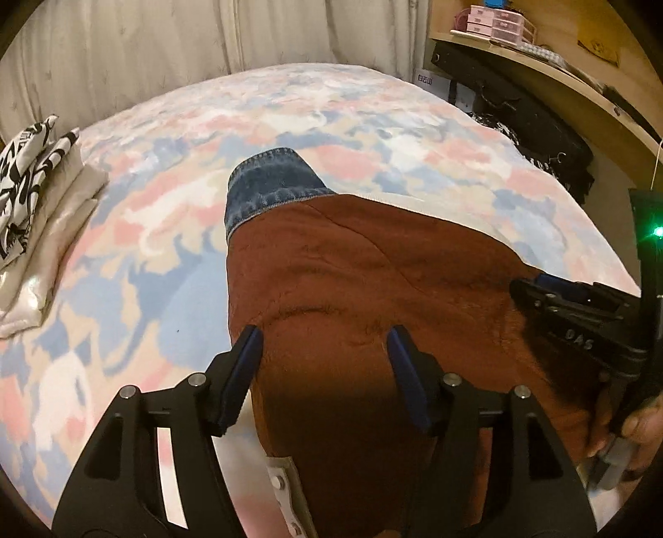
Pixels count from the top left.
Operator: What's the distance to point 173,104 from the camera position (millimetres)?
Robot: Roughly 626 millimetres.
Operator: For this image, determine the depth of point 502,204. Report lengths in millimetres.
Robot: Roughly 337 millimetres.
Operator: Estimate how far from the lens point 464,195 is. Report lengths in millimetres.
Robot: Roughly 346 millimetres.
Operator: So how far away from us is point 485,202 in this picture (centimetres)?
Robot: Roughly 33.9 centimetres.
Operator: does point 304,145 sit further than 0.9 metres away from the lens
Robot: No.
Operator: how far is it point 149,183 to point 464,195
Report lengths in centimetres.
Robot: Roughly 50.4 centimetres.
